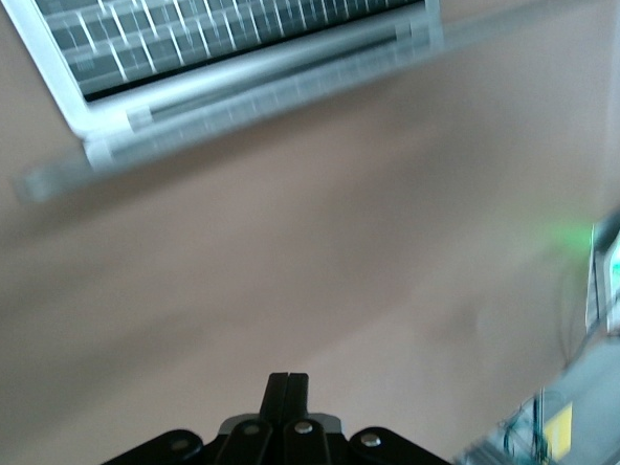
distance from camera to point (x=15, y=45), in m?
It's roughly 0.240 meters from the lens.
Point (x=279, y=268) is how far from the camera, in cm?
Around 36.5 centimeters.
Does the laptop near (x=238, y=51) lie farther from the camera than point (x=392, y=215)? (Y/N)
N
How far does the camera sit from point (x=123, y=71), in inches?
Close to 10.4 inches.
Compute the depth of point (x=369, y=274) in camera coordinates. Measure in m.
It's 0.415 meters away.
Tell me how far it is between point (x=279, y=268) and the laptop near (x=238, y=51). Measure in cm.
About 17.9 centimeters.
